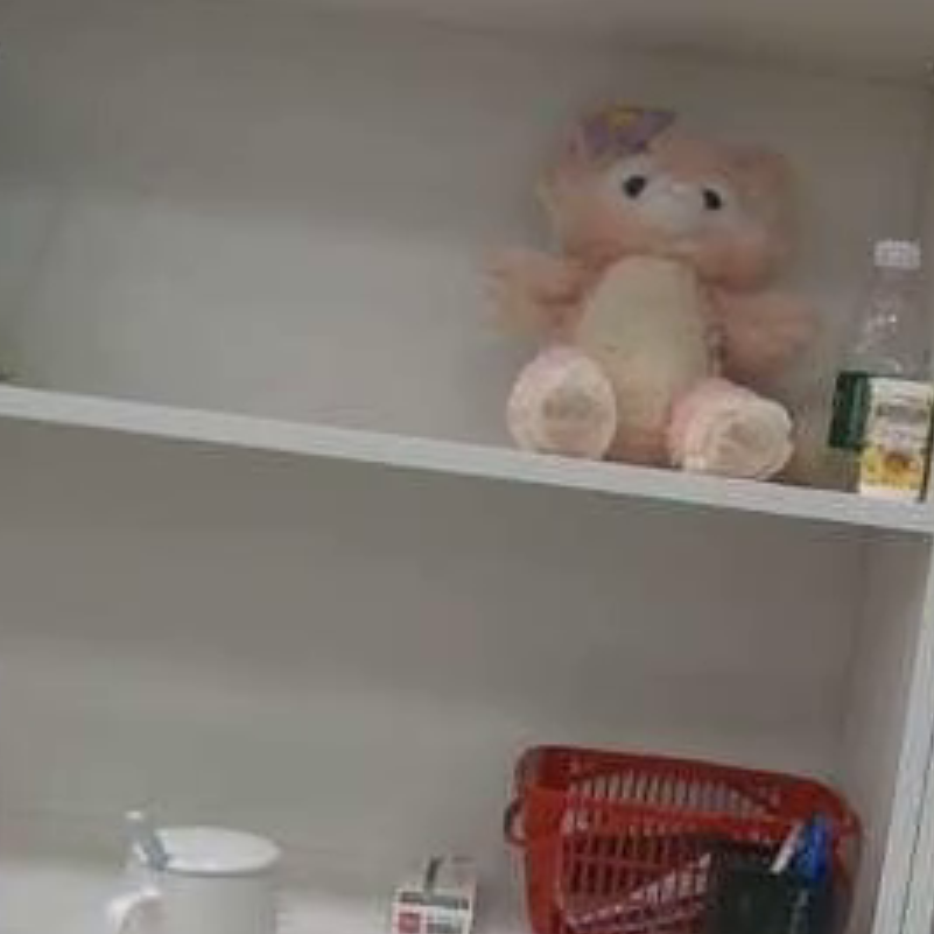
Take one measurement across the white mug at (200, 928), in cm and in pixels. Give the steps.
Physical span ≈ 9.1 cm
Edges: (110, 928), (274, 928)
Apparent span = 274 - 110 = 164 px
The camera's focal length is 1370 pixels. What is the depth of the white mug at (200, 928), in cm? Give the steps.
Depth = focal length · physical span / apparent span = 1370 · 9.1 / 164 = 76.0 cm
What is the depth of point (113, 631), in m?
1.130
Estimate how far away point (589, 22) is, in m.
1.020
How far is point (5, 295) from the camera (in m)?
1.094
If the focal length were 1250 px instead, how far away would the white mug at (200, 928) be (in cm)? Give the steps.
Depth = focal length · physical span / apparent span = 1250 · 9.1 / 164 = 69.4 cm
